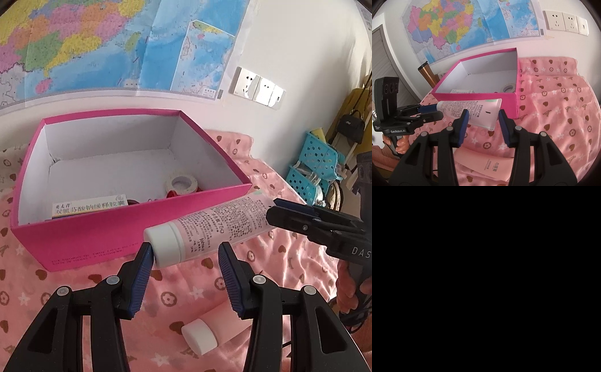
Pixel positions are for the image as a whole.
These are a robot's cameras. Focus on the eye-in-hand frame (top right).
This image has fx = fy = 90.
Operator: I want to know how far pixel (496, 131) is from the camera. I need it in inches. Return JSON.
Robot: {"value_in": 8.4}
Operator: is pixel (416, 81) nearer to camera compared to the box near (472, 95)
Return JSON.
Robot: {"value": false}
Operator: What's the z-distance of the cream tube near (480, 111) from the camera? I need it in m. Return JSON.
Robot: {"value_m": 0.128}
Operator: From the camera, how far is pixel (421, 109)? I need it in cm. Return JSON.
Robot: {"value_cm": 16.9}
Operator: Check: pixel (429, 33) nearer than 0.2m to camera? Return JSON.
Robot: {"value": false}
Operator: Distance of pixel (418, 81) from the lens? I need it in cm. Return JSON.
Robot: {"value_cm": 93.0}
